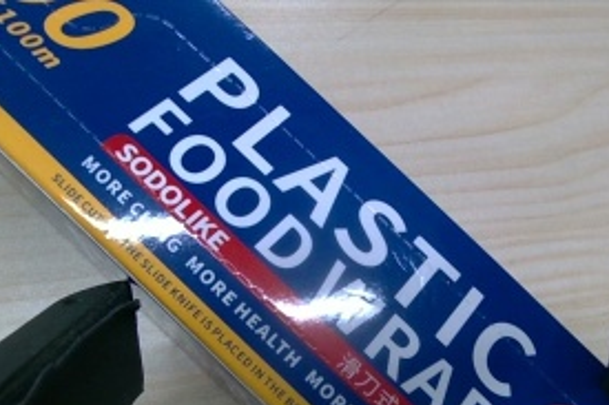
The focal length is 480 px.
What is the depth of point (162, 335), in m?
0.13
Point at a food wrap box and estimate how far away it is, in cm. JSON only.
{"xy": [382, 337], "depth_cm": 8.6}
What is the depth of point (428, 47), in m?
0.17
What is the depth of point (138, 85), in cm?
8.8
